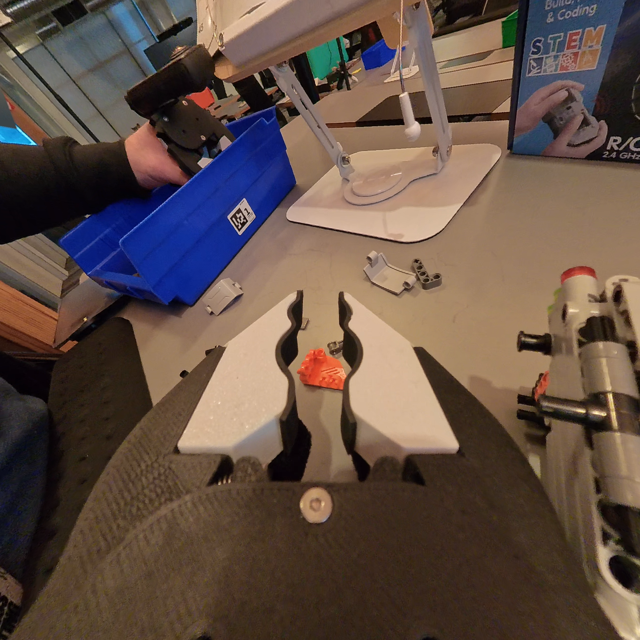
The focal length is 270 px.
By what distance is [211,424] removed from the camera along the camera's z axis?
68 mm

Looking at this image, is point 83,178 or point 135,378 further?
point 83,178

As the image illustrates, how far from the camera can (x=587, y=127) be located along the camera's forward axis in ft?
0.714

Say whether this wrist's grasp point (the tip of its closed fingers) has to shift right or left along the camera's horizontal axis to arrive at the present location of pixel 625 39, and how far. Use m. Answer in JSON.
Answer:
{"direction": "right", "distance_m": 0.198}

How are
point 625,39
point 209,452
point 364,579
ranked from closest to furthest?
point 364,579 → point 209,452 → point 625,39

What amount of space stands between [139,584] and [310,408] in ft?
0.506

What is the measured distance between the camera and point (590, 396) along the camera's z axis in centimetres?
5.8

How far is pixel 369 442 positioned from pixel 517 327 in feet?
0.505

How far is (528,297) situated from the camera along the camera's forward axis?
0.180 m

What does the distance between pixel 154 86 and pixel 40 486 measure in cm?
39.1

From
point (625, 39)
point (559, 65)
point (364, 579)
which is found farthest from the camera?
point (559, 65)

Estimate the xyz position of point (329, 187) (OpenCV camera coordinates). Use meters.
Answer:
(0.013, -0.187, 0.379)

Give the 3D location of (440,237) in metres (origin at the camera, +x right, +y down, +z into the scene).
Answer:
(0.110, -0.075, 0.245)

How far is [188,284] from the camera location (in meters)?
0.320

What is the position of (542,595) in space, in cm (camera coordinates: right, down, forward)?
(3.3, 4.1, 4.0)

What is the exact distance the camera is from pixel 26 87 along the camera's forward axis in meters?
3.985

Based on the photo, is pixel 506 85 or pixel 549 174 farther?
pixel 506 85

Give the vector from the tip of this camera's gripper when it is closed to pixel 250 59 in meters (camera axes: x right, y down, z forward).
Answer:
(-0.066, -0.229, 0.099)

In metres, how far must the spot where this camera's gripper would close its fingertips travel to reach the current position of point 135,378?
0.235

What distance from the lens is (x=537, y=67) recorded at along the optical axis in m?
0.217

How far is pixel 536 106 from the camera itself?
0.768ft

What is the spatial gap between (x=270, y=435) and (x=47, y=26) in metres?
7.780

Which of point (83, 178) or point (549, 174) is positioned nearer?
point (549, 174)

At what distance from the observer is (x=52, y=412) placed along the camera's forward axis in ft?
0.882

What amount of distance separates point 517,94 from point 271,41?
0.724 ft

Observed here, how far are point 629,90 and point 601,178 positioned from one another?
0.055 meters

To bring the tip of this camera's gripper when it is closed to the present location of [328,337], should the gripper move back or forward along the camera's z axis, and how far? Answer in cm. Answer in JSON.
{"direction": "forward", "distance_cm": 7.1}
